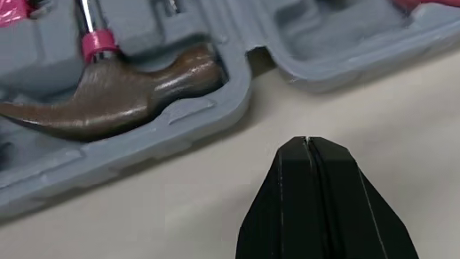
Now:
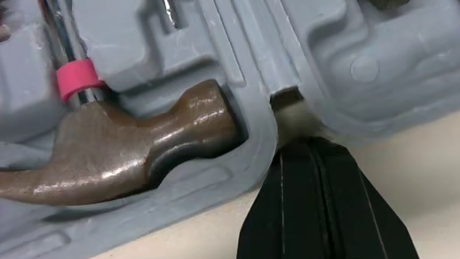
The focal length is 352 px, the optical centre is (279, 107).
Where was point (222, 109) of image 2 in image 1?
moved
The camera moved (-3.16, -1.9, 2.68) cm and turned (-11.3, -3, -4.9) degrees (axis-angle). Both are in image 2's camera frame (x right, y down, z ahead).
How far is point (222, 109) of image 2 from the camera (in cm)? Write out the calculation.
Match in image 1: it moved, so can't triangulate
Estimated depth ≈ 9.0 cm
